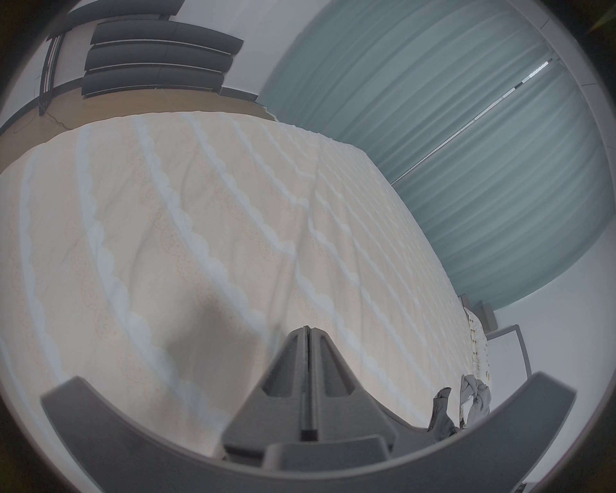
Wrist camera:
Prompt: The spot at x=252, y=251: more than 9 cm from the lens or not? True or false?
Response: True

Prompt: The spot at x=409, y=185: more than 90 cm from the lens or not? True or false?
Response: True

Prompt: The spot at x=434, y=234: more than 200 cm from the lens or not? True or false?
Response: False

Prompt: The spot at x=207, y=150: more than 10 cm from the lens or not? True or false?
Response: True

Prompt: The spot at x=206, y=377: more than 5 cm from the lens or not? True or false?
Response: True

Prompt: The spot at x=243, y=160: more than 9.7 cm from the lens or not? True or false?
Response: True

